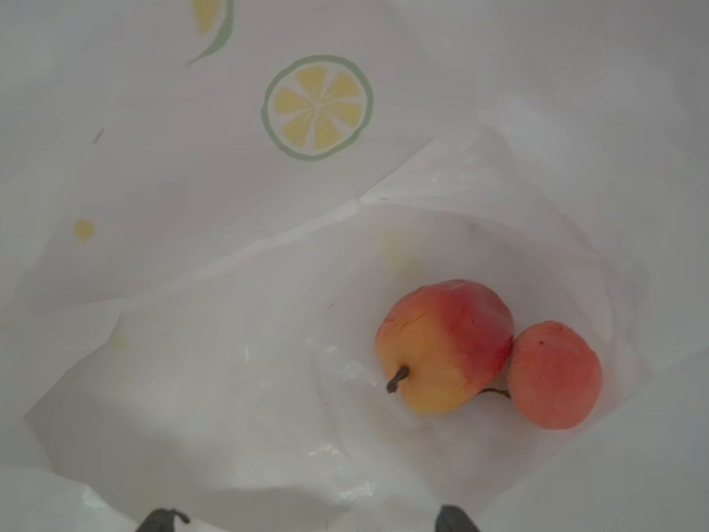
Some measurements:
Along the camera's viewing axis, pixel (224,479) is 21.0 cm out.
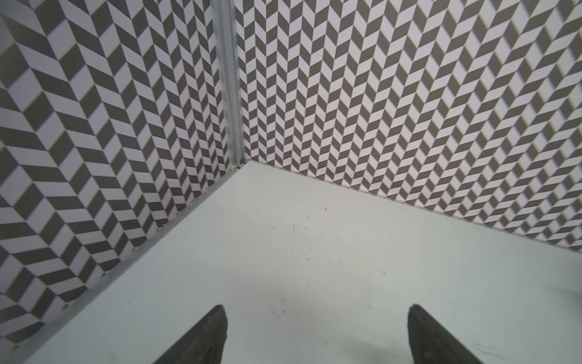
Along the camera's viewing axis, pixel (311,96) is 44.7 cm out.
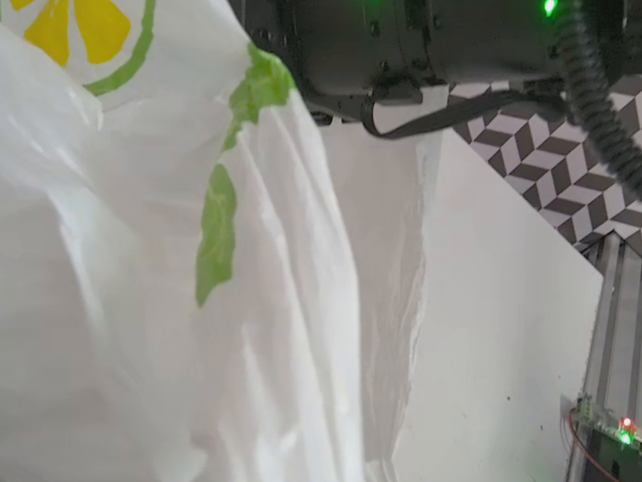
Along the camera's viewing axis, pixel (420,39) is 17.2 cm out.
